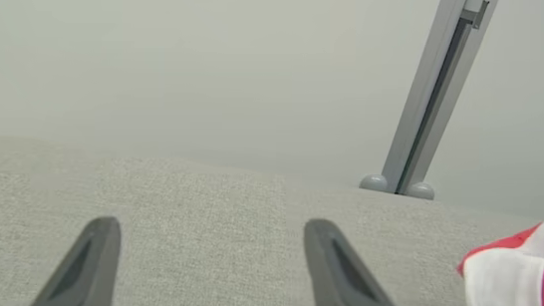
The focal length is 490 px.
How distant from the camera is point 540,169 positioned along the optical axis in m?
0.75

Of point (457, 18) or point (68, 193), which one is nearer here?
point (68, 193)

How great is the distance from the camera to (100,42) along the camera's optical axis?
715 mm

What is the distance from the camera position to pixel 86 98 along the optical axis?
75.3 cm

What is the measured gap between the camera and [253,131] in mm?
756

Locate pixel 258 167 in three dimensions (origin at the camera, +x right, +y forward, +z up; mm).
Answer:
(-23, 777, -25)

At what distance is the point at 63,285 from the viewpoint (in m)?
0.08

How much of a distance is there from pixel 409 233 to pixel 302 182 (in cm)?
10.4

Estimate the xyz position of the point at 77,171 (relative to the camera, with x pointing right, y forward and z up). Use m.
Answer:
(-0.162, 0.395, -0.016)

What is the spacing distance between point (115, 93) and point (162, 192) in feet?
1.37

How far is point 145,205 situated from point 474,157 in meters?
0.56

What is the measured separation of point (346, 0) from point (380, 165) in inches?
9.74

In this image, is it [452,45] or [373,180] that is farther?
[373,180]

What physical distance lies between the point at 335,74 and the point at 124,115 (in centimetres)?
32.7

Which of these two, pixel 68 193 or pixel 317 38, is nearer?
pixel 68 193

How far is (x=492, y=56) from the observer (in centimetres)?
68.9

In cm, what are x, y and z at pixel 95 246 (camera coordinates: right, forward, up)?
(-3.3, 8.8, -1.8)

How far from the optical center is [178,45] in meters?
0.71

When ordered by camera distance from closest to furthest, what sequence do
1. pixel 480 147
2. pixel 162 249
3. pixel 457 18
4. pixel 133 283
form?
pixel 133 283 → pixel 162 249 → pixel 457 18 → pixel 480 147

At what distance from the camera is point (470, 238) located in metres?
0.39

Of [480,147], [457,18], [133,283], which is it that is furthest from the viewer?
[480,147]

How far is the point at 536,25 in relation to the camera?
66.8 centimetres

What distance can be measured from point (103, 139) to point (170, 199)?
0.46 meters
